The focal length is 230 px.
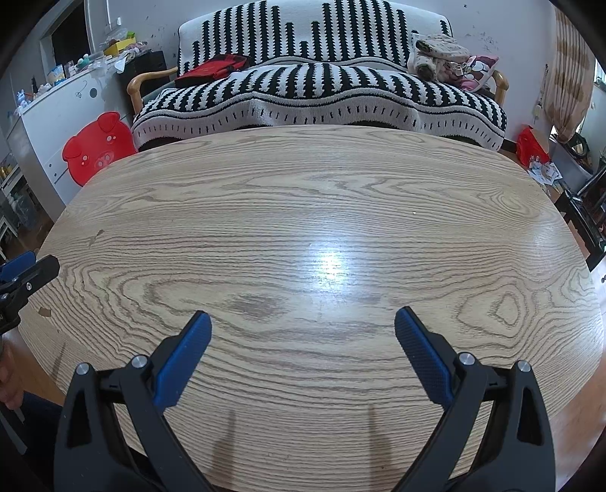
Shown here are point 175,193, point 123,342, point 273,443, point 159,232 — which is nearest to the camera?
point 273,443

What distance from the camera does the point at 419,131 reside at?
681 millimetres

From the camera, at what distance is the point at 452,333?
6.49 inches

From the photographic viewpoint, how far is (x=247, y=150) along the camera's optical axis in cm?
36.6

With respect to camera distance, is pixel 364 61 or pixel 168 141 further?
pixel 364 61

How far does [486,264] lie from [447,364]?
21.1 cm

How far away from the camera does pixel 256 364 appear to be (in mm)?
164

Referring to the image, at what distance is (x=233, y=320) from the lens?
188mm

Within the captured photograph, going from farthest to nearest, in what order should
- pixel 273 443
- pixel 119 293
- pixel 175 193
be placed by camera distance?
1. pixel 175 193
2. pixel 119 293
3. pixel 273 443

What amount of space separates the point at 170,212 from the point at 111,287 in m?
0.134

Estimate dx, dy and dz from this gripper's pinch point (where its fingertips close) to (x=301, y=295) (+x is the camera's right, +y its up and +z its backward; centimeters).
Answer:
(-0.4, -0.5, -7.1)

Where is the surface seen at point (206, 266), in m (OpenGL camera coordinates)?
(-0.100, -0.019, -0.225)

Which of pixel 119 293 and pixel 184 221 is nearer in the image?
pixel 119 293

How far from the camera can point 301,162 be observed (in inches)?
12.95

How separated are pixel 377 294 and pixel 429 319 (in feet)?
0.178

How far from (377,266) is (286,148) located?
25.6cm

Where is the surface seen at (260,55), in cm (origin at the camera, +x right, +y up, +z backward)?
(-22.6, 100.4, -88.3)

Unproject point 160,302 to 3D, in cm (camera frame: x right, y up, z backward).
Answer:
(-14.7, -5.6, -19.9)

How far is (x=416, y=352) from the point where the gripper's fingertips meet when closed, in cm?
6.6

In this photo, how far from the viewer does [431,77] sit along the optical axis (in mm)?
627

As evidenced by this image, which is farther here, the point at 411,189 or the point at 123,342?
the point at 411,189

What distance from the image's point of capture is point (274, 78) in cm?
67.1

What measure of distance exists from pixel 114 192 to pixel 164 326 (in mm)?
349

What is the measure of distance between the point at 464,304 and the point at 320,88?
0.760 meters

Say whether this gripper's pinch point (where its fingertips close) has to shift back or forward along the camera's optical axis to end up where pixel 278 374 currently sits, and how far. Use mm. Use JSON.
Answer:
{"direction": "forward", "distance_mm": 30}

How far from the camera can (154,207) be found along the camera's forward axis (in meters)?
0.293

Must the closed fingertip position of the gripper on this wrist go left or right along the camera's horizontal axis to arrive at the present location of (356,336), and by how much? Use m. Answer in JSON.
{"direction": "right", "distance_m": 0.041}
